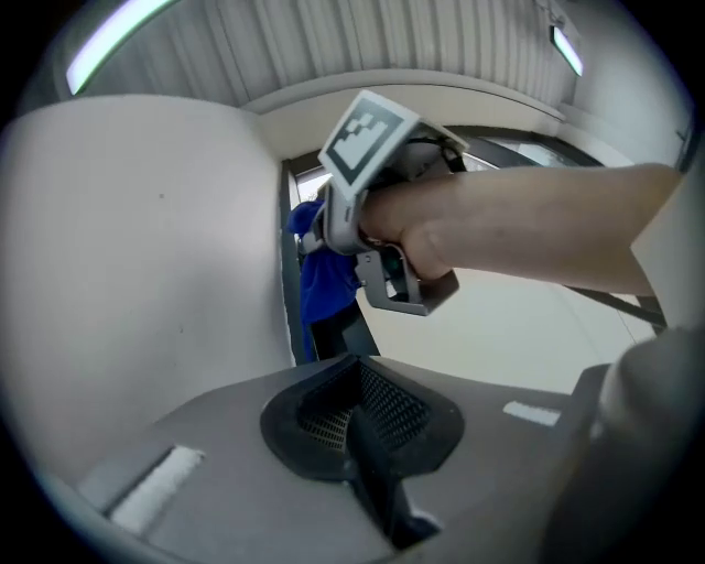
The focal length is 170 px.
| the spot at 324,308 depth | 0.178 metres. |
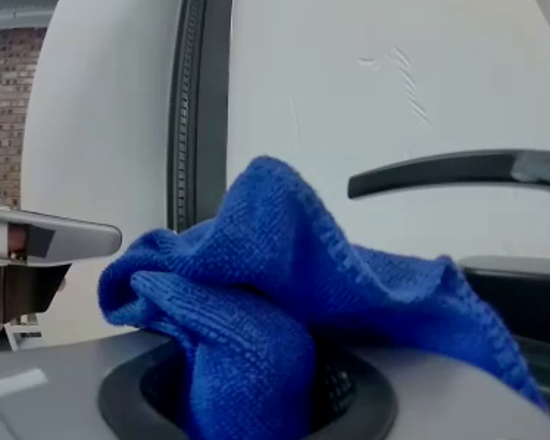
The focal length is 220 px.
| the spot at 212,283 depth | 0.071 metres. |
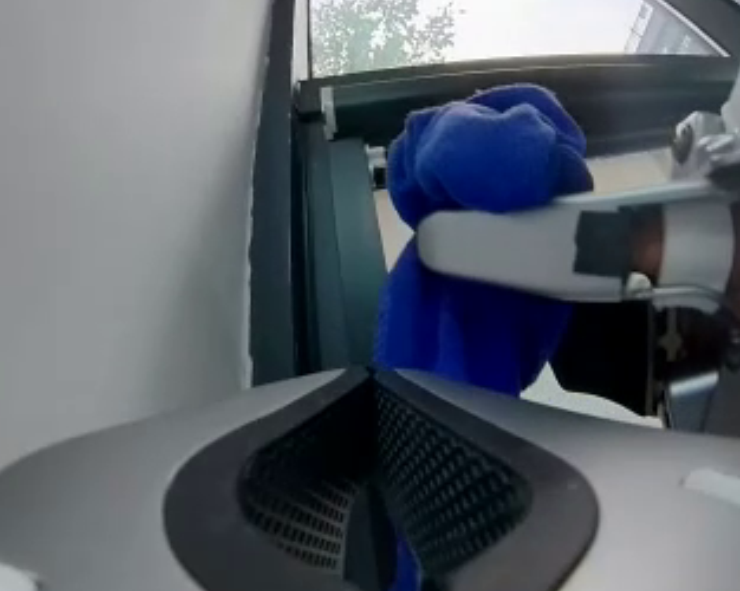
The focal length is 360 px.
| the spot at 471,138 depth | 0.101 metres. |
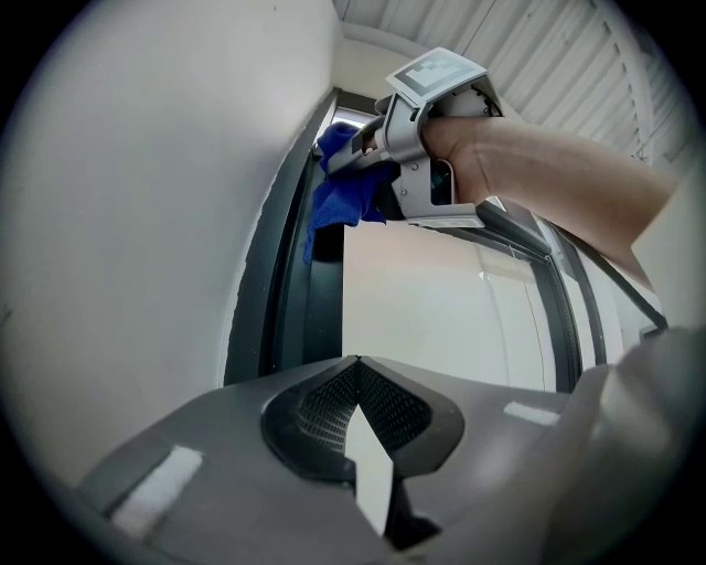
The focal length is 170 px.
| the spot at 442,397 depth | 0.056 metres. |
